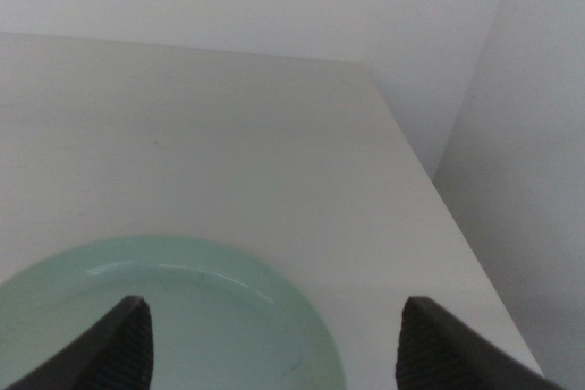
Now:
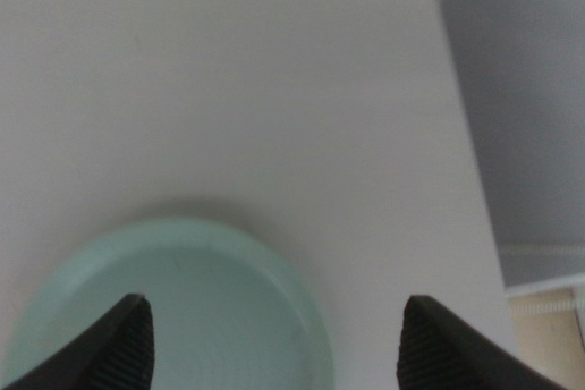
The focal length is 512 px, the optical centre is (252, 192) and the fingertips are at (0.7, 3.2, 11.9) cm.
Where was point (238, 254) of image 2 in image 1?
[233, 277]
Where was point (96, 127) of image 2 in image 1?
[106, 185]
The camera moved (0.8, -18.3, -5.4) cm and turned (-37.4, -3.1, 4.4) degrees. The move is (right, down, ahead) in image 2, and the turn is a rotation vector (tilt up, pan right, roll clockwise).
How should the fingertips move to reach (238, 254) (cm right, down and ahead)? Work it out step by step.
Match in image 1: (233, 277)
Lens distortion: small
Corrected for the turn = (233, 277) rotated by (37.4, 3.1, -4.4) degrees = (254, -79)
Shift in y = -79 - 254 = -333 px
Pixels from centre = -79 - 192 = -271 px
Depth = (focal length * move down - pixels from centre * move ahead) / shift = (512 * (-18.3) - (-271) * (-5.4)) / (-333) = (-9369.6 - 1463.4) / (-333) = -10833 / (-333) = 32.5 cm
Right of the camera = (x - centre x) * depth / focal length = (238 - 252) * 32.5 / 512 = -0.9 cm
Down from the camera = (y - centre y) * depth / focal length = (254 - 192) * 32.5 / 512 = 3.9 cm
From the fingertips = (right, down, depth) - fingertips = (-0.9, 3.9, 32.5) - (0.7, 3.2, 11.9) = (-1.6, 0.7, 20.6) cm
Between the fingers? no
